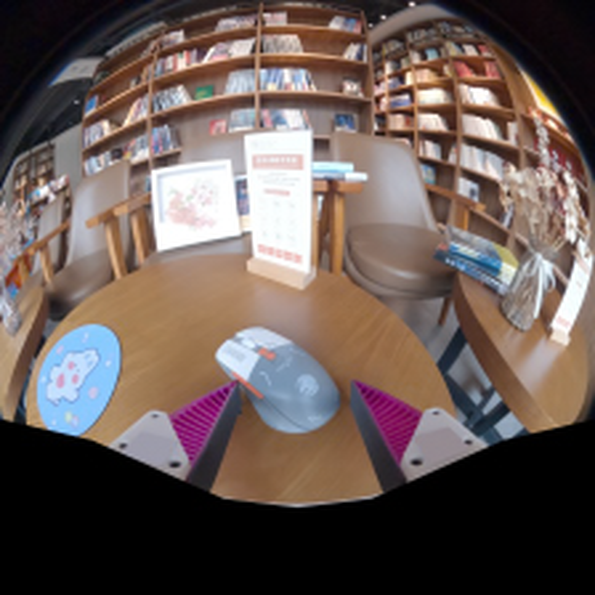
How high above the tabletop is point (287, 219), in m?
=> 0.09 metres
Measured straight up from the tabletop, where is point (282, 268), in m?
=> 0.02 metres
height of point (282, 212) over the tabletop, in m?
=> 0.10 metres
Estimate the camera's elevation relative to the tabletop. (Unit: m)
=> 0.19 metres
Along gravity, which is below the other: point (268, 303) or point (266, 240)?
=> Point (268, 303)
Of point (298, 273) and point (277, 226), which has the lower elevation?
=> Point (298, 273)
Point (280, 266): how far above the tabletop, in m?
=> 0.02 metres
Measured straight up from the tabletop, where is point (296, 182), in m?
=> 0.15 metres
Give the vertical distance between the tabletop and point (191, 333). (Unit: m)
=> 0.00 metres
